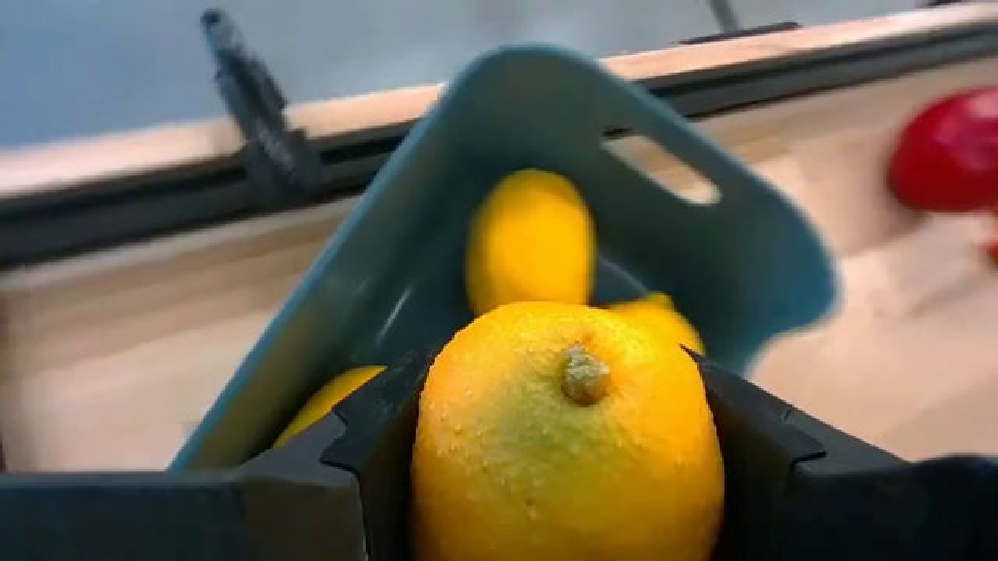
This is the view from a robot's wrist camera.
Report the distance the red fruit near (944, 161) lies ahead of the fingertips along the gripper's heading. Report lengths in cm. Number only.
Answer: 17.5
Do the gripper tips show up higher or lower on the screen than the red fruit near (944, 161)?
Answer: lower
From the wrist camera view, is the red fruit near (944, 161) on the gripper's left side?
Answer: no
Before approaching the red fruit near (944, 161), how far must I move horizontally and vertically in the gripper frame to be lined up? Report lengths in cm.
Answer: right by 22.3 and up by 2.7
